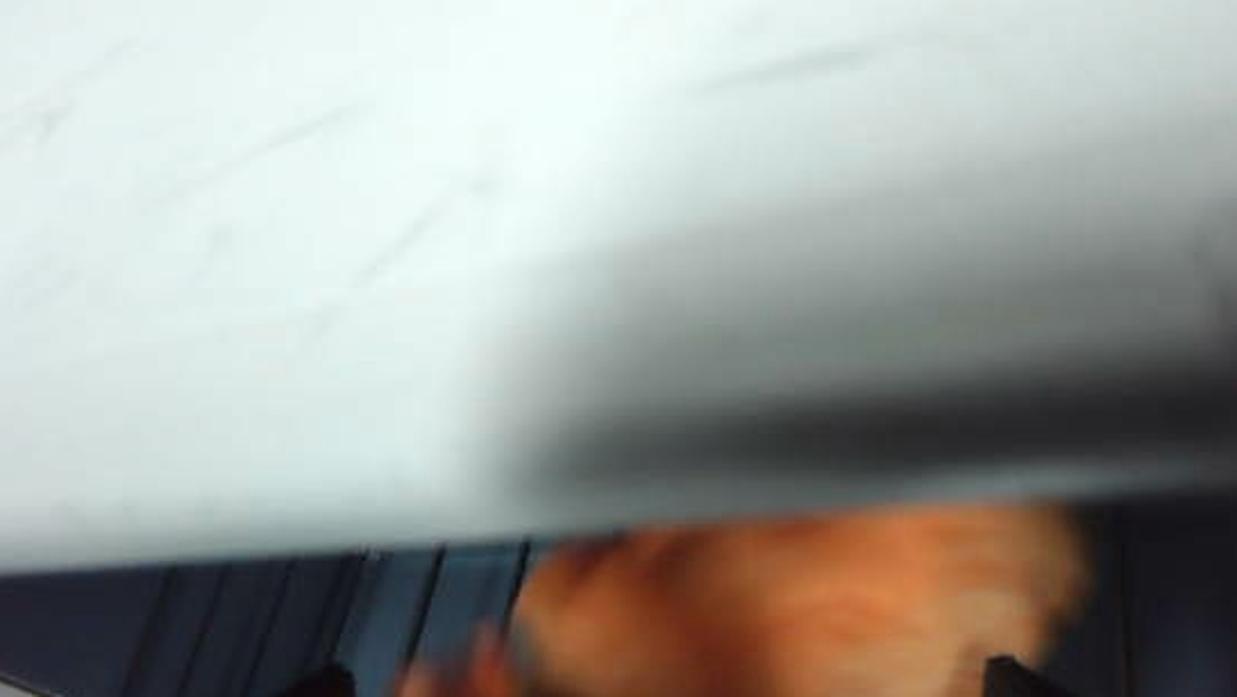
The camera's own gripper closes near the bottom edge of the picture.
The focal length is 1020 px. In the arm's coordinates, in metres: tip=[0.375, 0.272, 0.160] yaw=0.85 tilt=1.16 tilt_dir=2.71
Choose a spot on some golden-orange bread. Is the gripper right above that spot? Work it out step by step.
Golden-orange bread: at (736, 695)
Spot straight below the gripper: (675, 694)
Offset right in the image ≈ 0.006 m
Offset up in the image ≈ -0.001 m
Image right, in the arm's axes = (cos(yaw), sin(yaw)) = (cos(0.85), sin(0.85)) = (0.660, 0.751)
Image up, in the arm's axes = (-sin(yaw), cos(yaw)) = (-0.751, 0.660)
Move = offset right × image right + offset up × image up = 0.006 × (0.660, 0.751) + (-0.001) × (-0.751, 0.660) = (0.005, 0.004) m
New position = tip + move = (0.375, 0.272) + (0.005, 0.004) = (0.380, 0.276) m
Length of the move = √(0.005² + 0.004²) = 0.006 m
Lined up (within 0.02 m)? 0.006 < 0.02, so yes
